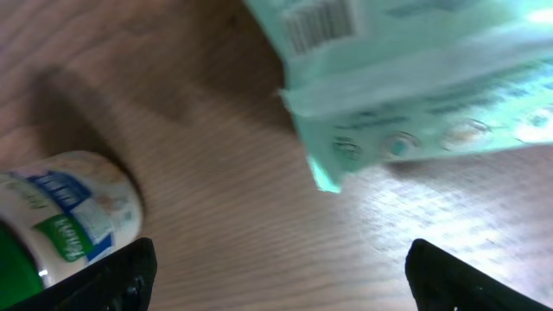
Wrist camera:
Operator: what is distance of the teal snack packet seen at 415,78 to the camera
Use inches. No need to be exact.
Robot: 3
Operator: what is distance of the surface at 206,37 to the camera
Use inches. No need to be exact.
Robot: 5
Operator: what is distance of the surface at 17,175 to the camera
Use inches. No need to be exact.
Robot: 5
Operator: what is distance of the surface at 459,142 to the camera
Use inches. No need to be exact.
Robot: 3
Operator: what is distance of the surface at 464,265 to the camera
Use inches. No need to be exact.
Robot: 3
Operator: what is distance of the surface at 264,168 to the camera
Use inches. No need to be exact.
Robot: 5
